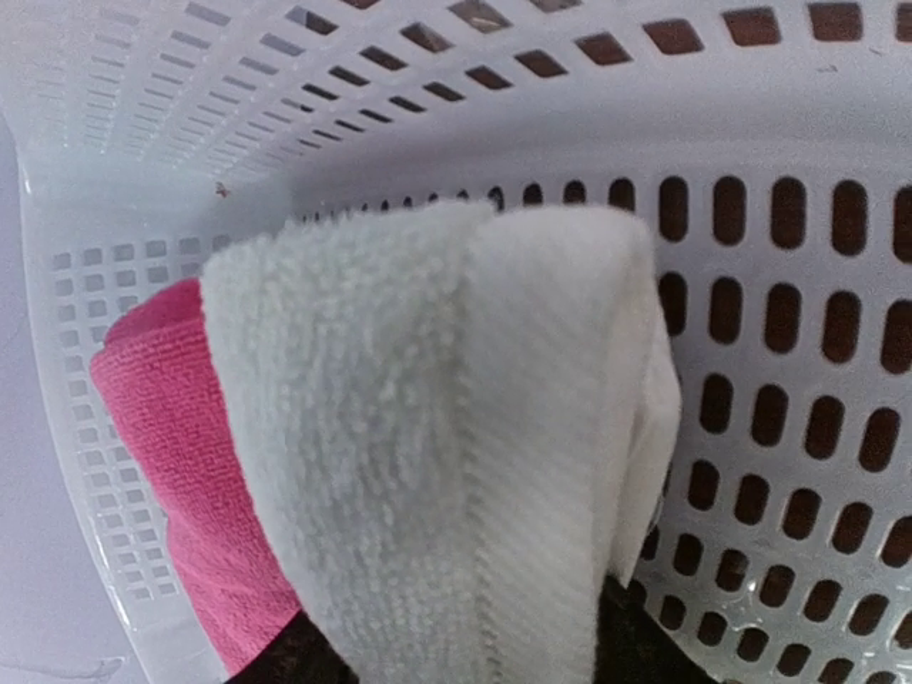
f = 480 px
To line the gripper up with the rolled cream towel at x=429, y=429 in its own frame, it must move 6.0 cm up.
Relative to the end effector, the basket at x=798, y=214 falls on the right.
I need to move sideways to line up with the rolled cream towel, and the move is 0.5 cm to the left.
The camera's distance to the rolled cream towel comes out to 4.9 cm.
